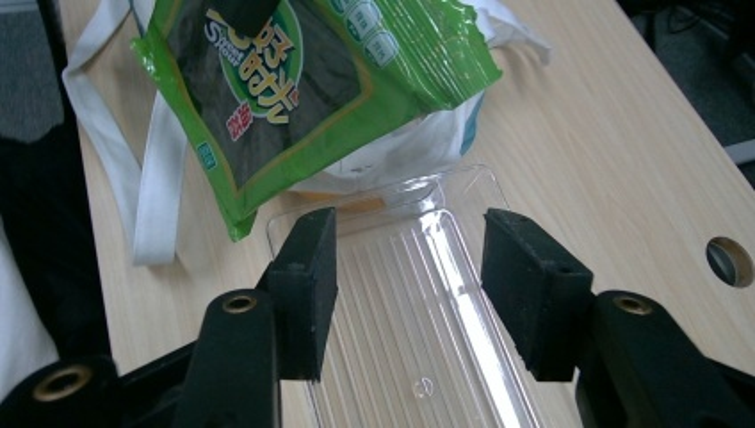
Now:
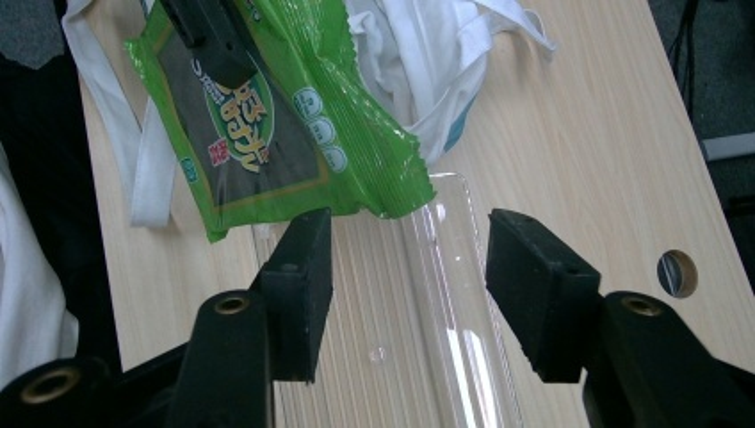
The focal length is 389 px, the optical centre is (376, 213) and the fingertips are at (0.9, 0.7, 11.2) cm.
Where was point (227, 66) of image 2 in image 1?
[245, 1]
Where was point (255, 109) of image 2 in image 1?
[280, 48]
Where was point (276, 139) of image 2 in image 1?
[307, 70]
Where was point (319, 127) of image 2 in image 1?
[362, 12]
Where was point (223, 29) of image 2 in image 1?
out of view
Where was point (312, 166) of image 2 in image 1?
[352, 83]
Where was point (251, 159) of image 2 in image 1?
[278, 110]
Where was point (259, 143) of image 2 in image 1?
[286, 87]
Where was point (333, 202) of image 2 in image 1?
[382, 113]
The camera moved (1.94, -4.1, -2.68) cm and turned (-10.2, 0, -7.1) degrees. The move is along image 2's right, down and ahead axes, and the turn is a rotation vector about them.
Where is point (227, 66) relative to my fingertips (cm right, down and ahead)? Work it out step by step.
Same point in image 1: (245, 1)
Lens distortion: small
Corrected for the turn = (245, 1) rotated by (10.2, 0, 7.1) degrees = (263, -117)
Parallax in y = -117 - 66 = -183 px
Pixels from centre = -117 - 213 = -330 px
Depth = (focal length * move down - pixels from centre * move ahead) / parallax = (389 * (-4.1) - (-330) * (-2.68)) / (-183) = (-1594.9 - 884.4) / (-183) = -2479.3 / (-183) = 13.5 cm
Right of the camera = (x - centre x) * depth / focal length = (227 - 376) * 13.5 / 389 = -5.2 cm
Down from the camera = (y - centre y) * depth / focal length = (66 - 213) * 13.5 / 389 = -5.1 cm
Offset = (right, down, depth) - fingertips = (-5.2, -5.1, 13.5) - (0.9, 0.7, 11.2) = (-6.1, -5.8, 2.3) cm
Between the fingers? no
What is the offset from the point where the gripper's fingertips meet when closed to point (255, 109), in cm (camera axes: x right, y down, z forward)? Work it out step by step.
Same point in image 1: (280, 48)
Lens distortion: small
Corrected for the turn = (280, 48) rotated by (10.2, 0, 7.1) degrees = (298, -54)
Parallax in y = -54 - 109 = -163 px
Pixels from centre = -54 - 213 = -267 px
Depth = (focal length * move down - pixels from centre * move ahead) / parallax = (389 * (-4.1) - (-267) * (-2.68)) / (-163) = (-1594.9 - 715.56) / (-163) = -2310.46 / (-163) = 14.2 cm
Right of the camera = (x - centre x) * depth / focal length = (255 - 376) * 14.2 / 389 = -4.4 cm
Down from the camera = (y - centre y) * depth / focal length = (109 - 213) * 14.2 / 389 = -3.8 cm
Offset = (right, down, depth) - fingertips = (-4.4, -3.8, 14.2) - (0.9, 0.7, 11.2) = (-5.3, -4.5, 3.0) cm
Between the fingers? no
